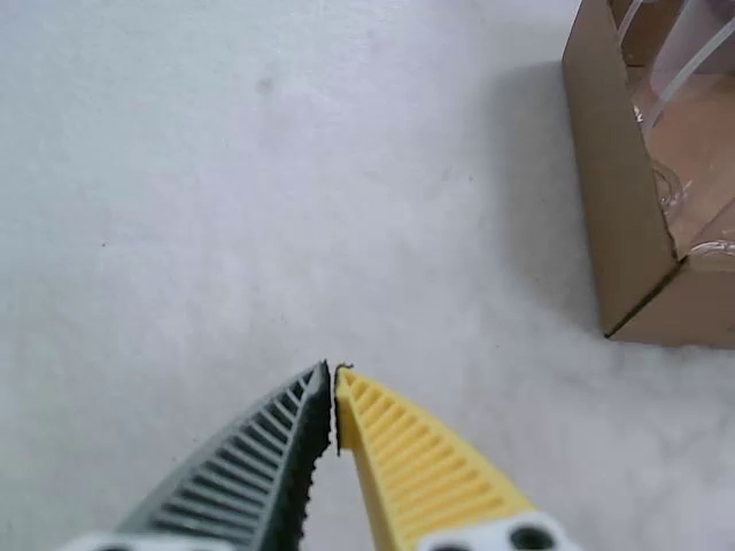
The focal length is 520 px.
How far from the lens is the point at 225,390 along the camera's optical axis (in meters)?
0.171

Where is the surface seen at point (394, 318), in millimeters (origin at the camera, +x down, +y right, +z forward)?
(15, 9, 185)

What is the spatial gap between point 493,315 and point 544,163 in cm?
7.9

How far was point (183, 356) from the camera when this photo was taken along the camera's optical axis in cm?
17.7

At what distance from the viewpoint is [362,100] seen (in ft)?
0.791

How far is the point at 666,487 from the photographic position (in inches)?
6.34

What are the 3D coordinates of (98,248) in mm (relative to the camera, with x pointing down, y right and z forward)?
(-11, -103, 198)

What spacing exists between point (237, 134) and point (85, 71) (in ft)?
0.284

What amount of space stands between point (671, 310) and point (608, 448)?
48mm

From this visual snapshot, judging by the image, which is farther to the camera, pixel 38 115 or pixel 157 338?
pixel 38 115

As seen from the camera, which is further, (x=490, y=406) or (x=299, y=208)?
(x=299, y=208)

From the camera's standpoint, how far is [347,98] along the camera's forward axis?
24.2cm

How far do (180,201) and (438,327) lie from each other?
4.51 inches

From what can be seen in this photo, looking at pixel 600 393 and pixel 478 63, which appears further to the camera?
pixel 478 63

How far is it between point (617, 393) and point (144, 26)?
274 millimetres

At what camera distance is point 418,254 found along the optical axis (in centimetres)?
19.9

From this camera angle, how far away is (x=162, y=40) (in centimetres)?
26.0

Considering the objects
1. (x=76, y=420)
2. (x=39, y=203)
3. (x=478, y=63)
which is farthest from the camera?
(x=478, y=63)

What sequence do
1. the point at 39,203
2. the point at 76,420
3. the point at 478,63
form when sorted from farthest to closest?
the point at 478,63 > the point at 39,203 > the point at 76,420

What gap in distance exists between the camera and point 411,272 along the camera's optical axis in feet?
0.640

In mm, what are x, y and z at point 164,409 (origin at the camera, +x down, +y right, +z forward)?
(43, -65, 168)

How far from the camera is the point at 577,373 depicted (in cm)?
17.6
